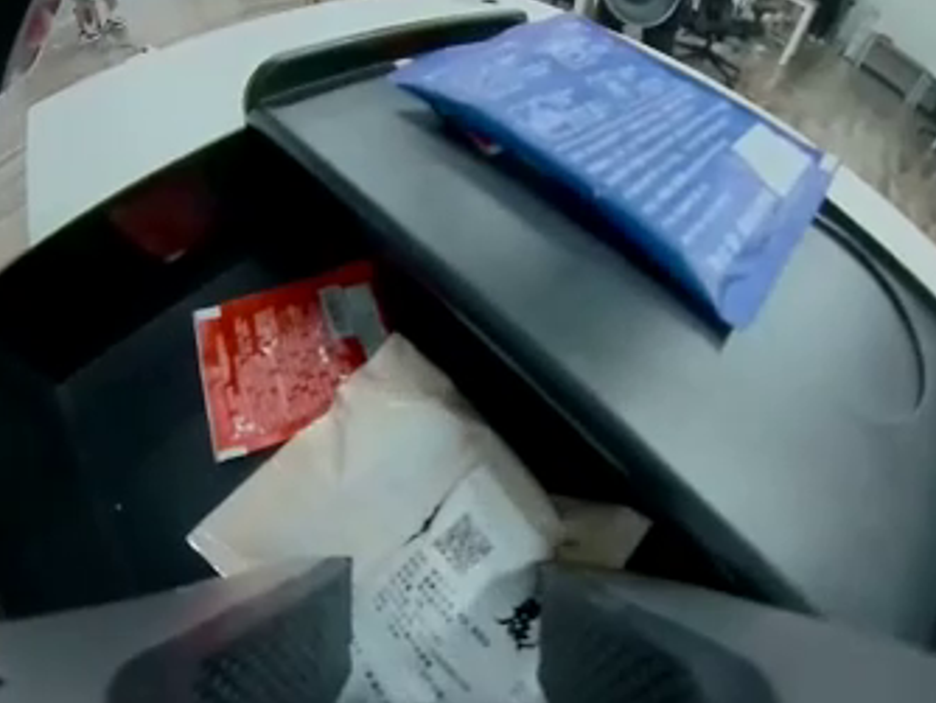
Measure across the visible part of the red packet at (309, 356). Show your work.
Actual size ≈ 6.5 cm
Edges: (203, 388), (383, 334)
Size in pixels = sqrt((383 - 203)^2 + (388 - 334)^2) = 188 px
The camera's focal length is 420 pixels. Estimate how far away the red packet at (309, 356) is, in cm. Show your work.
Depth = focal length * actual size / size in pixels = 420 * 6.5 / 188 = 14.5 cm
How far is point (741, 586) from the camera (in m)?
0.062
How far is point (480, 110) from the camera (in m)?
0.103
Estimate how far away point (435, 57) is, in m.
0.118
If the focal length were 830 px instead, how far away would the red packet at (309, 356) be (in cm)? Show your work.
Depth = focal length * actual size / size in pixels = 830 * 6.5 / 188 = 28.7 cm
